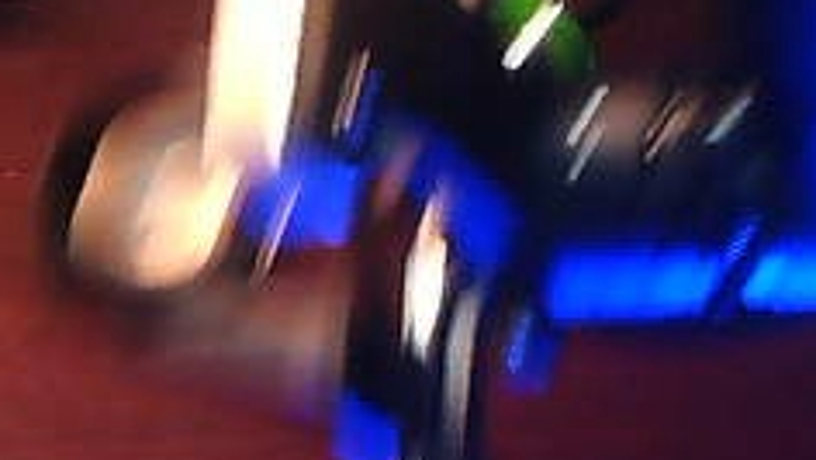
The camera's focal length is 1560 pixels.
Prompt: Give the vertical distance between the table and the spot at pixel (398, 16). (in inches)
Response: approximately 8.7 inches

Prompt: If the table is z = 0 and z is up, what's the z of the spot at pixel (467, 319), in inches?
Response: approximately 5.9 inches

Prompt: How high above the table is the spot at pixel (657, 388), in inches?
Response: approximately 0.0 inches

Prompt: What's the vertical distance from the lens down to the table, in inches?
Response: approximately 16.7 inches

